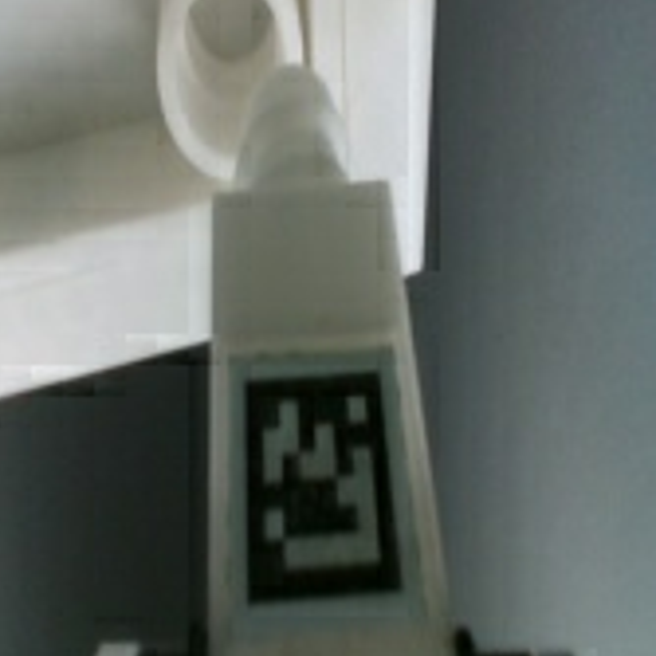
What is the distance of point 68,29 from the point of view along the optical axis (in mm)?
158

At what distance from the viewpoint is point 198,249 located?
16.0cm

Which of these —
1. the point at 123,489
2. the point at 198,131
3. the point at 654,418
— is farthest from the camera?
the point at 654,418

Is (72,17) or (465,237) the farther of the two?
(465,237)

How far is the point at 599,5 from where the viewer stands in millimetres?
185

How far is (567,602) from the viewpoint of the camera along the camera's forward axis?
12.24 inches

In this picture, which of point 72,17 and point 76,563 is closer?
point 72,17

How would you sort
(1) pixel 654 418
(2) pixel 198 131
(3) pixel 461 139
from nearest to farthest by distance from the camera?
1. (2) pixel 198 131
2. (3) pixel 461 139
3. (1) pixel 654 418

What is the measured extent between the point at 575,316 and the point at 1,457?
209 mm

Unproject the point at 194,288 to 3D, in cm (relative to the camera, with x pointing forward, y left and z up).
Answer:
(16.4, 3.6, 0.6)

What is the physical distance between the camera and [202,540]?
0.249 metres

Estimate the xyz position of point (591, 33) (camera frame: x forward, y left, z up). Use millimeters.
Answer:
(188, -76, 48)

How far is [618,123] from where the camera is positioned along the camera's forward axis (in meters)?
0.202

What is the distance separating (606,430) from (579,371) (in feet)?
0.094

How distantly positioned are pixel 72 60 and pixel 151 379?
0.071 m

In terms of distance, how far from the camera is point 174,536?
246 mm

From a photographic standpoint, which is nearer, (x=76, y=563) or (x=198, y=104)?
(x=198, y=104)

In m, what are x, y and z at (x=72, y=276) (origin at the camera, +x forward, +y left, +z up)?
(0.157, 0.066, 0.007)

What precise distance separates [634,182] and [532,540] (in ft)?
0.357

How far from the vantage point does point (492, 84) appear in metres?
0.188

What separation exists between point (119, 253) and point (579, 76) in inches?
5.40

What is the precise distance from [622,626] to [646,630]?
17mm

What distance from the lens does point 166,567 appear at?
25.3cm
